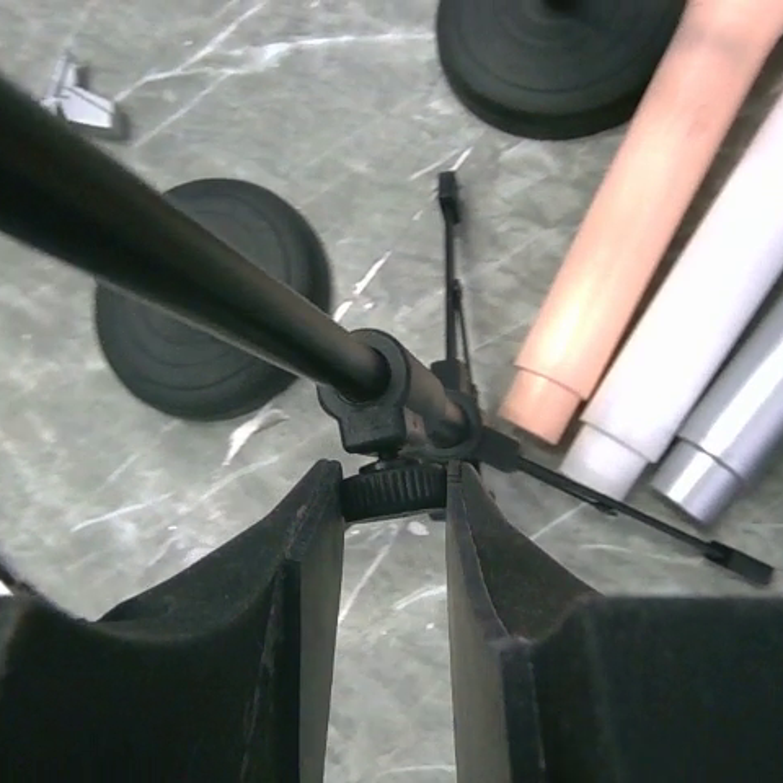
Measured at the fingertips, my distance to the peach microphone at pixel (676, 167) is 179 mm.
